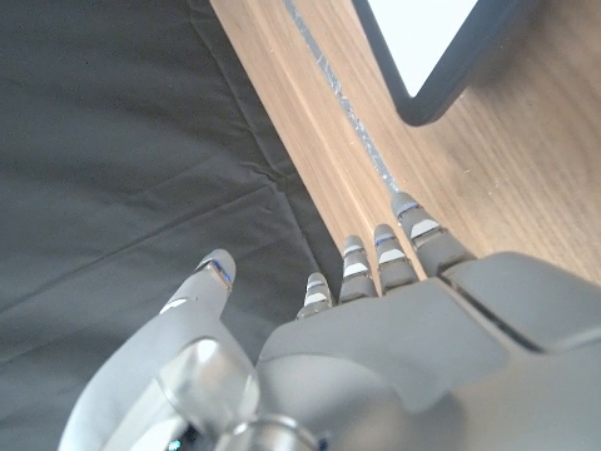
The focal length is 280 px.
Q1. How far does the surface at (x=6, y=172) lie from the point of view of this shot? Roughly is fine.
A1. 19in

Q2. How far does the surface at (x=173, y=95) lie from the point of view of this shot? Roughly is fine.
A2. 23in

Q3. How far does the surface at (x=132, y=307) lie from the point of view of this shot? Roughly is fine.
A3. 19in

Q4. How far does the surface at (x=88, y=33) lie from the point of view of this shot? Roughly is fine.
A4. 23in

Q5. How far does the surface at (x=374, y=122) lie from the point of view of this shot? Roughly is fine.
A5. 12in

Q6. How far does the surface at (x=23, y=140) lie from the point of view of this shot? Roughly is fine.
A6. 20in

